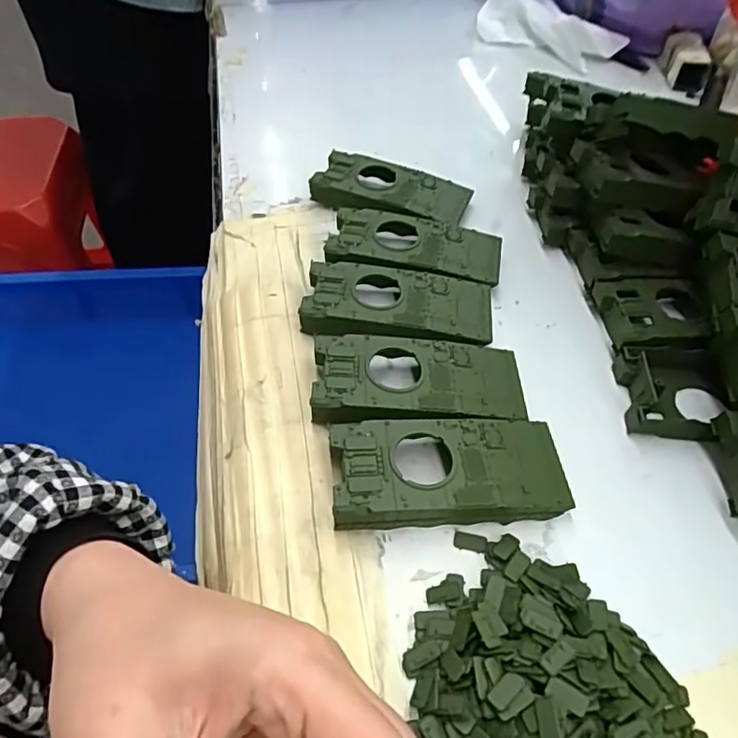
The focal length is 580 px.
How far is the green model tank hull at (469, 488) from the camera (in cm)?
25.9
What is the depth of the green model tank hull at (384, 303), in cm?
32.4
